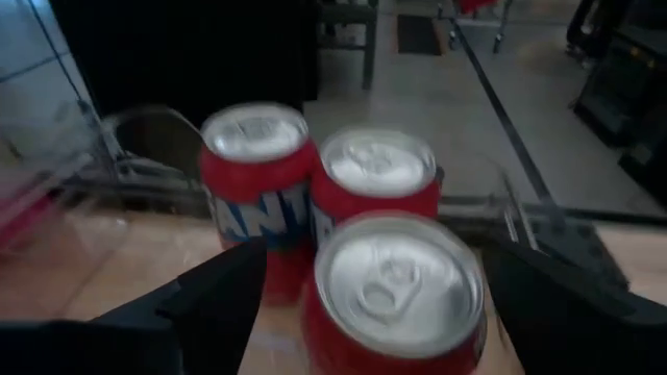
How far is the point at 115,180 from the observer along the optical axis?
1.052 feet

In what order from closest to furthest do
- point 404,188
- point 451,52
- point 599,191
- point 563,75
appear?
point 404,188 < point 599,191 < point 563,75 < point 451,52

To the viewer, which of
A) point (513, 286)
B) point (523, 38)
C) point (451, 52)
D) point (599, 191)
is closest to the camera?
point (513, 286)

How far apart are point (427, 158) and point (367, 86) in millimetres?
2536

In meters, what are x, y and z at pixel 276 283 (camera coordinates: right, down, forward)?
(-0.037, 0.060, 0.213)

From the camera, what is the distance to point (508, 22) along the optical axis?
4.034m

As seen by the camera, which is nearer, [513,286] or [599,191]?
[513,286]

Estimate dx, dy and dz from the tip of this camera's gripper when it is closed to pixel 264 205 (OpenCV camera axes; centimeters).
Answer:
(-4.8, -1.0, 6.5)

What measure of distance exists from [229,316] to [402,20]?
452.3 centimetres

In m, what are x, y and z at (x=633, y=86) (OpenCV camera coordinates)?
(1.736, -0.595, 1.950)

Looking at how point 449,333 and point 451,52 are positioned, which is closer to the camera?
point 449,333

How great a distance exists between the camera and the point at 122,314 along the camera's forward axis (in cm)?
5.9

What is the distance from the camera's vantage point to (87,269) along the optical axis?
0.842 feet

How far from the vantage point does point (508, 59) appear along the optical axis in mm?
3125

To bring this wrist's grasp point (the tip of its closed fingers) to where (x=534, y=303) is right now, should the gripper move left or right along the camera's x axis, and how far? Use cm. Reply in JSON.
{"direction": "right", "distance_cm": 3.6}

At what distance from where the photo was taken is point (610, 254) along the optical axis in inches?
10.11

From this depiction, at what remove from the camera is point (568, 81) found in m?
2.771

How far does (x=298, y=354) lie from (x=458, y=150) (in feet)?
6.223

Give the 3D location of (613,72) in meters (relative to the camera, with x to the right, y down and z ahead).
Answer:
(1.771, -0.743, 2.130)

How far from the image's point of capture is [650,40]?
1981 mm

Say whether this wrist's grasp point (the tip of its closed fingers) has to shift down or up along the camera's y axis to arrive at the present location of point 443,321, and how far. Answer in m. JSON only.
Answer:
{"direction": "down", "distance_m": 0.021}

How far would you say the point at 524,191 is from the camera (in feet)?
5.482

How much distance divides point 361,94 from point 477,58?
139.1 centimetres

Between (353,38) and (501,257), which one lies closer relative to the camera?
(501,257)

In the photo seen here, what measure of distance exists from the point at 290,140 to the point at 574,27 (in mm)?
4250

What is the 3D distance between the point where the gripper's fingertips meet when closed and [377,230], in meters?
0.016

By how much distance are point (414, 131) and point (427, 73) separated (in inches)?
39.38
